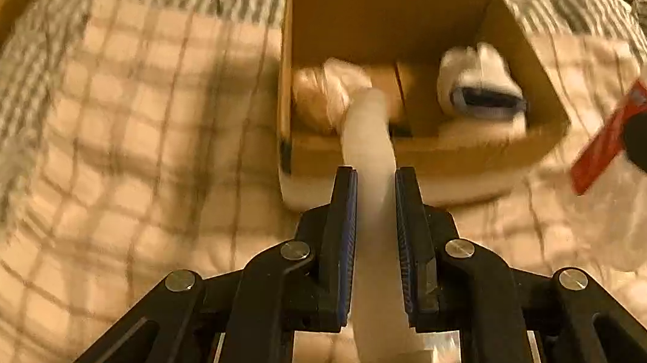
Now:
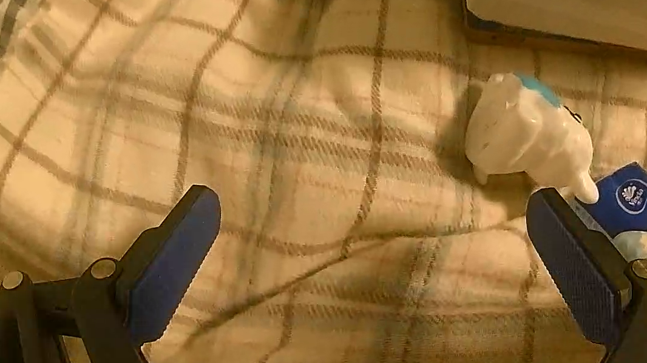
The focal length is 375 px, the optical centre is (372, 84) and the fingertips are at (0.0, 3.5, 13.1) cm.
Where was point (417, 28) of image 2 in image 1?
[257, 212]
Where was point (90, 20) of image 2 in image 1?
[58, 203]
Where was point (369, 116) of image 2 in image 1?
[229, 270]
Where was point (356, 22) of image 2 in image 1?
[221, 210]
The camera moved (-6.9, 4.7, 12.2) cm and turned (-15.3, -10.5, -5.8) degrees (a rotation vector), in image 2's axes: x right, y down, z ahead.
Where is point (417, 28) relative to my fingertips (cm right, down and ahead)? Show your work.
Same point in image 1: (257, 212)
Lens distortion: too large to triangulate
Depth by eye ≈ 19.2 cm
Right of the camera = (x - centre x) · depth / focal length = (417 - 372) · 19.2 / 375 = 2.3 cm
Down from the camera = (y - centre y) · depth / focal length = (28 - 84) · 19.2 / 375 = -2.9 cm
Offset = (right, down, depth) - fingertips = (2.3, -2.9, 19.2) - (0.0, 3.5, 13.1) = (2.3, -6.4, 6.1) cm
Would the fingertips close on that exact spot? no
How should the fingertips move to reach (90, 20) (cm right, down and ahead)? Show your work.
Same point in image 1: (58, 203)
Lens distortion: too large to triangulate
Depth by eye ≈ 17.4 cm
Right of the camera ≈ -16.8 cm
Down from the camera ≈ -3.8 cm
Offset = (right, down, depth) - fingertips = (-16.8, -3.8, 17.4) - (0.0, 3.5, 13.1) = (-16.8, -7.3, 4.3) cm
Would the fingertips close on that exact spot? no
